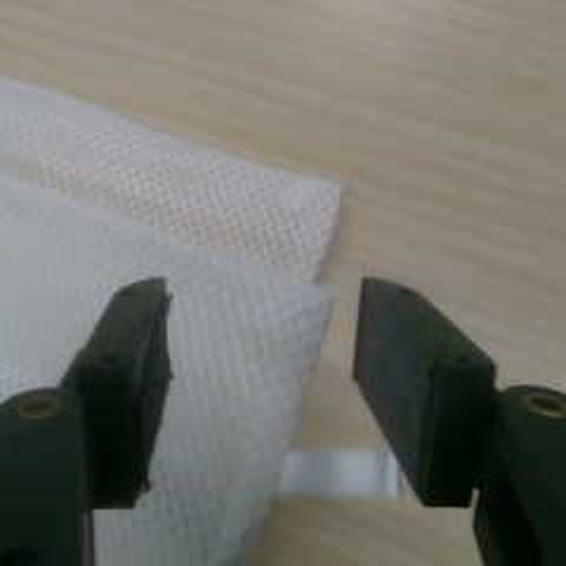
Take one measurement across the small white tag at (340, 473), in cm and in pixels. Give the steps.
Real span ≈ 1.5 cm
Opposite edges: (340, 495), (341, 448)
Apparent span = √((341 - 340)² + (495 - 448)²) = 47 px
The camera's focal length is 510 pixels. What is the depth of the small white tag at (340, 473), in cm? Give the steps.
Distance from the camera = focal length × real span / apparent span = 510 × 1.5 / 47 = 16.3 cm
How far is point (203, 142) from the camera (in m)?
0.209
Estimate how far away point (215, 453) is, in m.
0.166
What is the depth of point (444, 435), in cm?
7.3
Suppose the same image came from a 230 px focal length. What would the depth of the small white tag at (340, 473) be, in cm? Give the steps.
Distance from the camera = focal length × real span / apparent span = 230 × 1.5 / 47 = 7.3 cm
